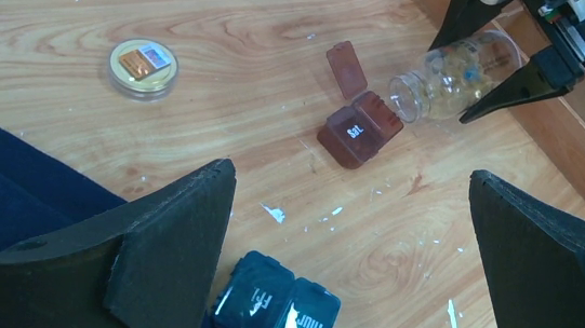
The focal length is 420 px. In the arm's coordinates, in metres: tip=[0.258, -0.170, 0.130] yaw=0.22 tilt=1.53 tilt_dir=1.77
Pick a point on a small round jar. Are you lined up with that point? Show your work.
Small round jar: pixel (153, 86)
Spot straight below the gripper: (271, 258)
Gap right in the image ≈ -0.085 m
Gap up in the image ≈ 0.092 m
Image right, in the arm's axes = (cos(yaw), sin(yaw)) = (cos(0.22), sin(0.22)) = (0.976, 0.218)
Image up, in the arm's axes = (-sin(yaw), cos(yaw)) = (-0.218, 0.976)
Move = gap right · image right + gap up · image up = -0.085 · (0.976, 0.218) + 0.092 · (-0.218, 0.976) = (-0.103, 0.071) m
Goal = tip + move = (0.258, -0.170) + (-0.103, 0.071) = (0.155, -0.099) m
Length of the move = √((-0.103)² + 0.071²) = 0.125 m
Lined up (within 0.02 m)? 0.125 ≥ 0.02, so no
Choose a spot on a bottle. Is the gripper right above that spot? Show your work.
Bottle: pixel (462, 70)
Spot straight below the gripper: (271, 258)
Gap right in the image ≈ 0.100 m
Gap up in the image ≈ 0.129 m
Image right, in the arm's axes = (cos(yaw), sin(yaw)) = (cos(0.22), sin(0.22)) = (0.976, 0.218)
Image up, in the arm's axes = (-sin(yaw), cos(yaw)) = (-0.218, 0.976)
Move = gap right · image right + gap up · image up = 0.100 · (0.976, 0.218) + 0.129 · (-0.218, 0.976) = (0.069, 0.148) m
Goal = tip + move = (0.258, -0.170) + (0.069, 0.148) = (0.327, -0.022) m
Length of the move = √(0.069² + 0.148²) = 0.163 m
Lined up (within 0.02 m)? 0.163 ≥ 0.02, so no
